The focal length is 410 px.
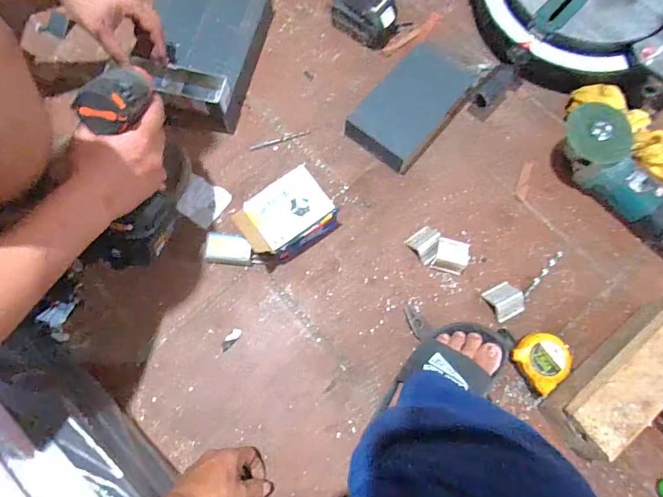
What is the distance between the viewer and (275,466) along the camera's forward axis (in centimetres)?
57.6

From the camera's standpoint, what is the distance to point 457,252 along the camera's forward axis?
63.7cm

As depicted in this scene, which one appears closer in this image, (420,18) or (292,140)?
(292,140)

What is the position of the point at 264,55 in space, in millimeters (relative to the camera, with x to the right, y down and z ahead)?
(-127, -361, 770)

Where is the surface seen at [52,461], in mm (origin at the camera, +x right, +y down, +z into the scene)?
(-326, 249, 472)

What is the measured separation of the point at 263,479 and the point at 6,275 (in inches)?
15.41

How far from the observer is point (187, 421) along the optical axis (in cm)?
59.0

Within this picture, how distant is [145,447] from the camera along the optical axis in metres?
0.551

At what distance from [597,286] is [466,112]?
35.8 cm

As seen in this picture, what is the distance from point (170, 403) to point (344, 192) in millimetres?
420

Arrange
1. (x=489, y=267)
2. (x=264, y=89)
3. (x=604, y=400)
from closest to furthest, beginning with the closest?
(x=604, y=400)
(x=489, y=267)
(x=264, y=89)

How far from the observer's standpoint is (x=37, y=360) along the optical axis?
1.725 ft

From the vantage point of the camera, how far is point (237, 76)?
70.3 centimetres

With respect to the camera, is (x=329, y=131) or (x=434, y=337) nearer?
(x=434, y=337)

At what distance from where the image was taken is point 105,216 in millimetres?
449

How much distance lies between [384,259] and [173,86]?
459mm

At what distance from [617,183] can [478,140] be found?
0.216m

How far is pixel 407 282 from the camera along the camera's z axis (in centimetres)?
65.2

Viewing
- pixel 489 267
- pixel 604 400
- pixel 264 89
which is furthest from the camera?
pixel 264 89

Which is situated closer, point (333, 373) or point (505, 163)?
point (333, 373)

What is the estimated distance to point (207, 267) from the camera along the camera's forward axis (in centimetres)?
65.5

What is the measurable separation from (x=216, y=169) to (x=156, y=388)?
360mm

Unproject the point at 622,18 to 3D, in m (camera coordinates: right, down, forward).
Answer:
(0.488, -0.386, 0.709)
